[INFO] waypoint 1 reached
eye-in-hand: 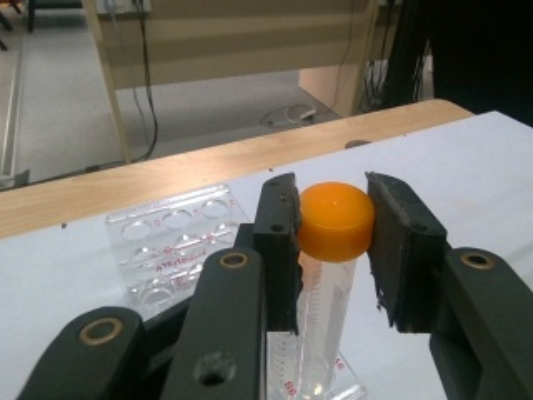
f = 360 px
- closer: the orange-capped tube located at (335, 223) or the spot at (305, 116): The orange-capped tube located at (335, 223).
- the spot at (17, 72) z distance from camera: 239.4 centimeters.
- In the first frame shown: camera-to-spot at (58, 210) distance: 36.5 centimeters.
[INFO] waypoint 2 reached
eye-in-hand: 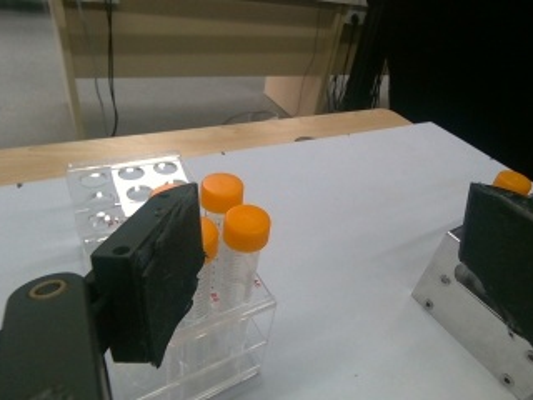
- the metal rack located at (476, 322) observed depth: 24.9 centimeters.
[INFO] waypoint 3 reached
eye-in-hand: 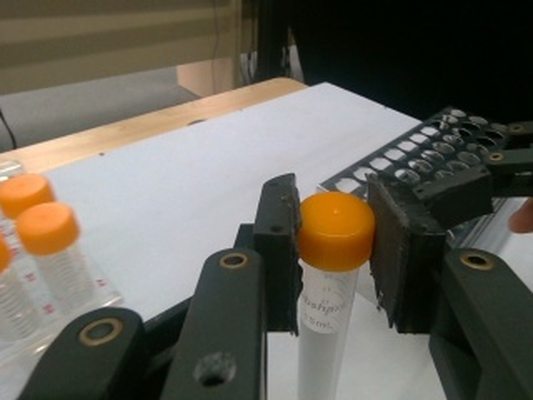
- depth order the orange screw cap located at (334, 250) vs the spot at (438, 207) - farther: The spot at (438, 207).
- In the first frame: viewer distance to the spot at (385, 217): 9.0 centimeters.
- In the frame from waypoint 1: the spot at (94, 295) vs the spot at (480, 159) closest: The spot at (94, 295).
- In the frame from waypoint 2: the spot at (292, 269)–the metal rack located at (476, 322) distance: 14.4 centimeters.
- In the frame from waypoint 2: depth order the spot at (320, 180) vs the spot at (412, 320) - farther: The spot at (320, 180).
